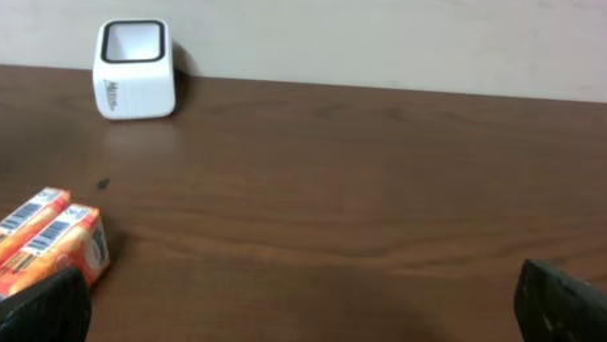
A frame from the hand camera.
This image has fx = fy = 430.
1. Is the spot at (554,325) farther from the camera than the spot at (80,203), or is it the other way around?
My answer is the spot at (80,203).
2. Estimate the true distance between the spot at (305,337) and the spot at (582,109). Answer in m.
The distance is about 0.534 meters.
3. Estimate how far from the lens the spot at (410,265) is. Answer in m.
It's about 0.329 meters away.
